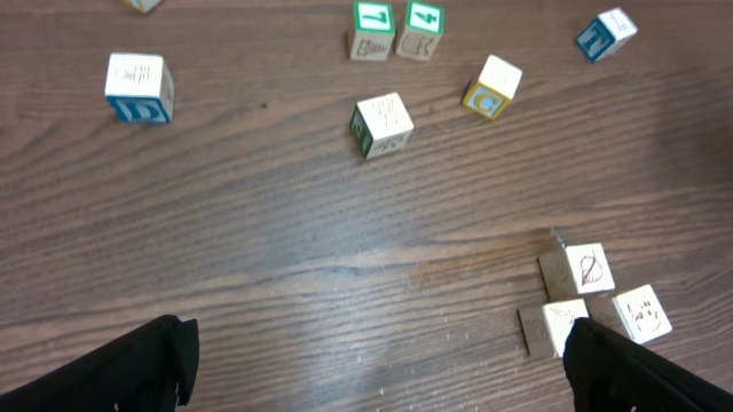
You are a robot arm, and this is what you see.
In a copy of this image mirrored top-to-bottom, is the cube near (380, 126) to the right or left of the block near (139, 89)? Answer in JSON.
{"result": "right"}
After a horizontal flip of the picture, which one should I tell a viewer is the rightmost, the block near (139, 89) or the cube near (380, 126)? Answer in JSON.
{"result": "the block"}
